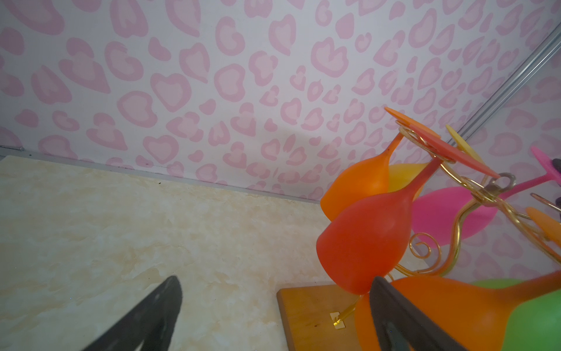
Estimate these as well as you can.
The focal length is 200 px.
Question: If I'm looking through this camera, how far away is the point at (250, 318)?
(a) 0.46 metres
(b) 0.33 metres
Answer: b

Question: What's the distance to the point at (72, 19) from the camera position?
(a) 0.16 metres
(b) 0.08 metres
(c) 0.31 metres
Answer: c

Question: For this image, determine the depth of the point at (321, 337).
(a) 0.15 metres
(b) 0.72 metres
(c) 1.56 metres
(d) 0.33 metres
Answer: d

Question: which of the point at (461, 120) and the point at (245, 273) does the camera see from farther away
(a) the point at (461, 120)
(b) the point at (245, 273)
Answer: a

